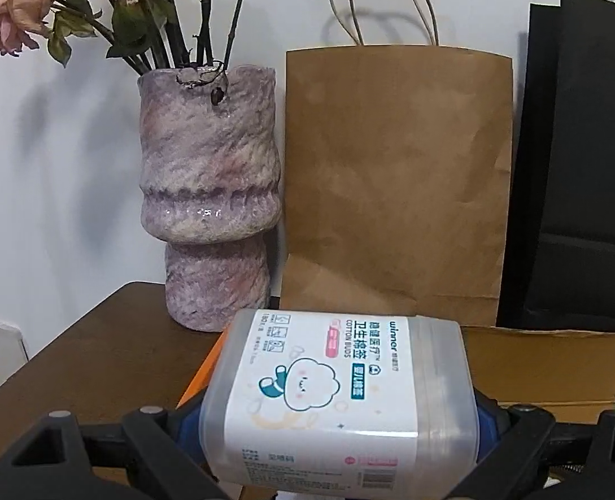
Give me the direct distance from the open carton at (555, 364) to the vase at (212, 200). In mm, please.
Approximately 300 mm.
Any idea how far the point at (557, 178) is from the brown table at (77, 359) (mm)?
Straight line: 438 mm.
Looking at this photo, is the open carton at (555, 364) or the brown table at (77, 359) farther from where the picture was taken?
The brown table is further.
